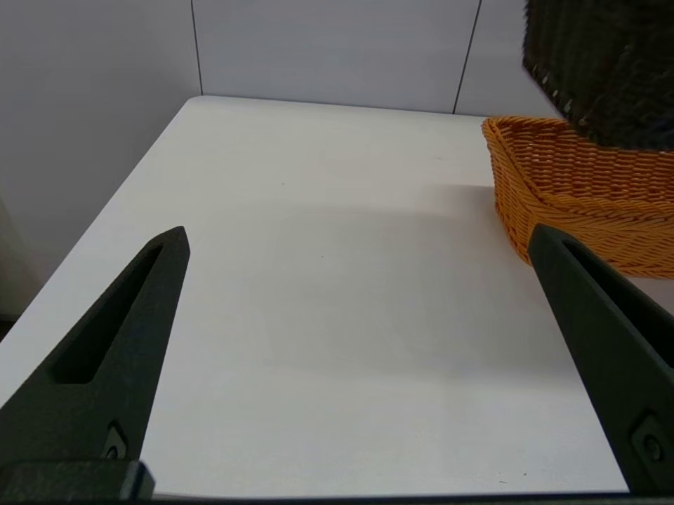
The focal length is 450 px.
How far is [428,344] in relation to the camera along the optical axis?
35.9 cm

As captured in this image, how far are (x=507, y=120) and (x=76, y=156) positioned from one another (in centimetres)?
71.2

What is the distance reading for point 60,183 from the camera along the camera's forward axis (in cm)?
83.1

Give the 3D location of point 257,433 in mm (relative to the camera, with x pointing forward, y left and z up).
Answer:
(290, 52, -117)

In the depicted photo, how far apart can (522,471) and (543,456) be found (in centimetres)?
2.1

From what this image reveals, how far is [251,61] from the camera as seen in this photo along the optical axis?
2.239 feet

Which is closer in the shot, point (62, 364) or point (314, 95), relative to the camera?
point (62, 364)

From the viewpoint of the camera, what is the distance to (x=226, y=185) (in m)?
0.51

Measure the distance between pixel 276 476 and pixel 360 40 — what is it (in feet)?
1.96

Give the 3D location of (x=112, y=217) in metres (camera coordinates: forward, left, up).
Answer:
(0.449, 0.224, 0.035)

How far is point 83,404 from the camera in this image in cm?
7.0

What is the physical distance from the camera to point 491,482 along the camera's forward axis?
27.8 cm

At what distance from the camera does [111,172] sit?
81.3 cm

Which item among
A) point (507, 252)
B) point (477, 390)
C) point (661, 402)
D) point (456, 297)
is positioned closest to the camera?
point (661, 402)

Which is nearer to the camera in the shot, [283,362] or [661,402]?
[661,402]

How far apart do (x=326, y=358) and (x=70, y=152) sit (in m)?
0.69

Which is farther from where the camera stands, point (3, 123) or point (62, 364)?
point (3, 123)

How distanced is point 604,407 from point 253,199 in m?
0.44

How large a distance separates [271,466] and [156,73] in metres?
0.63

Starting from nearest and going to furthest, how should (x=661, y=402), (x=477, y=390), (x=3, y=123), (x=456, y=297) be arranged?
(x=661, y=402)
(x=477, y=390)
(x=456, y=297)
(x=3, y=123)

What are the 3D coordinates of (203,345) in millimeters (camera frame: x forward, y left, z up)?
(339, 100, -70)

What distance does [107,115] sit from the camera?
740 millimetres

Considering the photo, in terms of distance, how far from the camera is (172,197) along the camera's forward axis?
485 mm
